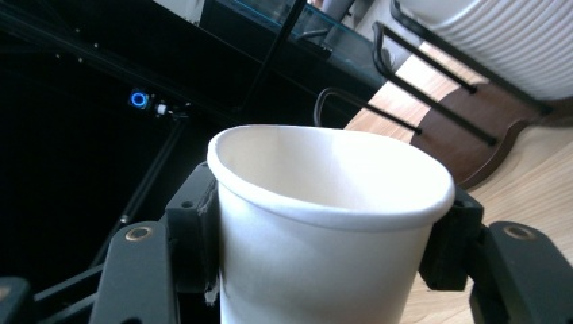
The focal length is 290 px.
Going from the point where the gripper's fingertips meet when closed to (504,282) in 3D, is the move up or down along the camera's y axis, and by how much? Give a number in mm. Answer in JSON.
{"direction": "down", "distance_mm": 17}

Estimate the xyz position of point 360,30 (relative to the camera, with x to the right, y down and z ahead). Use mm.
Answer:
(751, -1325, 2951)

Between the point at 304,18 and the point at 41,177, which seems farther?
the point at 304,18

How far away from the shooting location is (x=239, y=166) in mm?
96

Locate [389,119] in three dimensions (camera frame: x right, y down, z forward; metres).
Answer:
(0.108, -0.044, 0.306)

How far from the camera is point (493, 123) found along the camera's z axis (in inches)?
9.05

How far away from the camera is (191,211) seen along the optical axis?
0.068 meters

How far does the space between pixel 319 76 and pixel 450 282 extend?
1.405 m

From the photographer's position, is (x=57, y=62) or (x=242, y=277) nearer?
(x=242, y=277)

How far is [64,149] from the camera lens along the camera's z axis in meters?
1.306

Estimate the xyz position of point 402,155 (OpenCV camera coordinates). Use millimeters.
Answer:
(38, -2, 97)

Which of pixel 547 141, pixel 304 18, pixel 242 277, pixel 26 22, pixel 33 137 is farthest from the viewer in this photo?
pixel 304 18

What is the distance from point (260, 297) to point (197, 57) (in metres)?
1.390

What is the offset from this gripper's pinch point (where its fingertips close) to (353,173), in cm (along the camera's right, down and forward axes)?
(1.9, -0.2, 0.9)

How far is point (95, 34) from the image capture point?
4.199 feet

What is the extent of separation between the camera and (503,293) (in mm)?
56

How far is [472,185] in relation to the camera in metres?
0.238

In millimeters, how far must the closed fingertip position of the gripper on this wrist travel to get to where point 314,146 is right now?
20

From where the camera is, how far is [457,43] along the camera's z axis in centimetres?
17.7

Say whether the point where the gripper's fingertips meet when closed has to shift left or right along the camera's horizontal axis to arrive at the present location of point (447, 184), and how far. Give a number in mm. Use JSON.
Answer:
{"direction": "right", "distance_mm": 31}

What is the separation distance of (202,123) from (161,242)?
1.460 metres

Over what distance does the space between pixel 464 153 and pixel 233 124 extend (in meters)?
1.304

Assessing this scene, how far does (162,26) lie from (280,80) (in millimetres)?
541

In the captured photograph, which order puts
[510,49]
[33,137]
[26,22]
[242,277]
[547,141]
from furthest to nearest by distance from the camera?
[33,137], [26,22], [547,141], [510,49], [242,277]

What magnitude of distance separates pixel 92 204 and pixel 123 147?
28.7cm

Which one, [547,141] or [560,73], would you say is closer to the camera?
[560,73]

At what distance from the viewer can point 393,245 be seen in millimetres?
60
